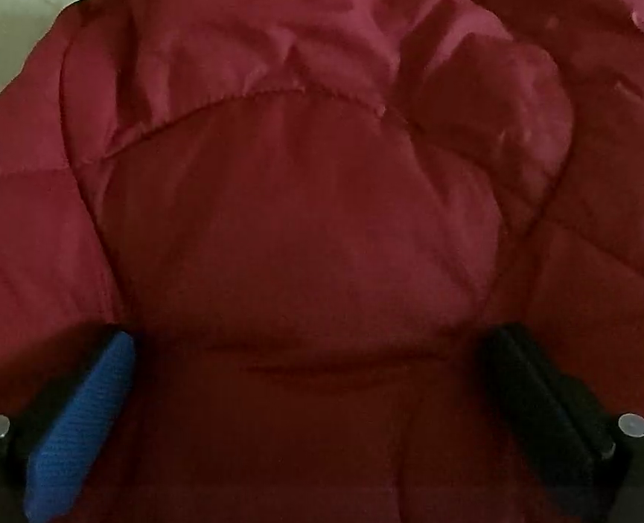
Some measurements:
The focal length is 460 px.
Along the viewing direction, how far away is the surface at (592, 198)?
About 118 millimetres.

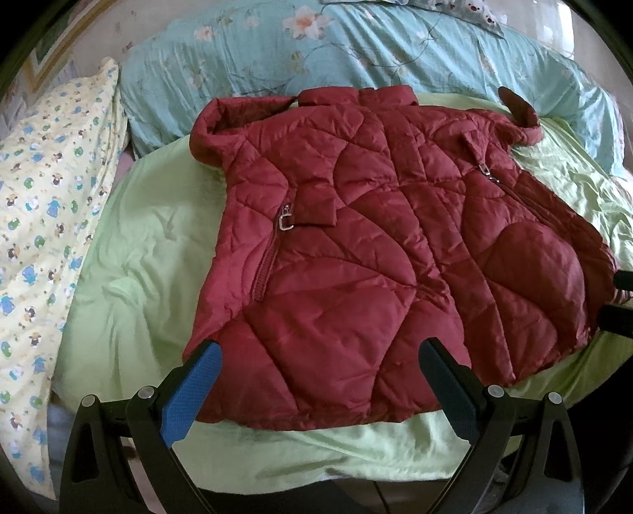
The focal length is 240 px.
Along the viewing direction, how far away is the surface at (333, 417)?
About 195 millimetres.

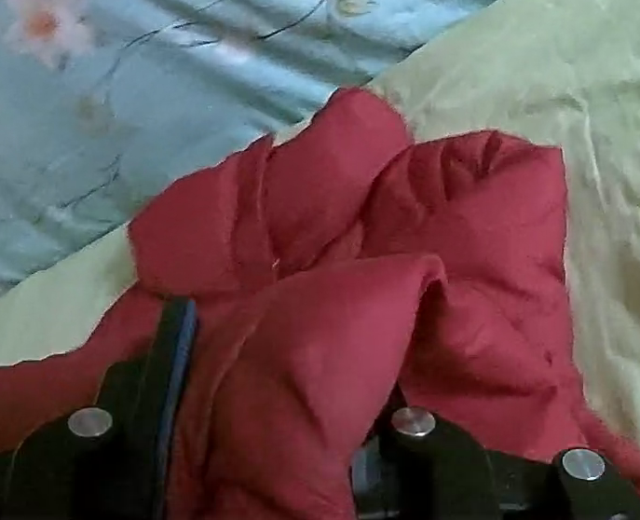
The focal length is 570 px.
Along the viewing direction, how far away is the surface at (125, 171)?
About 589 millimetres.

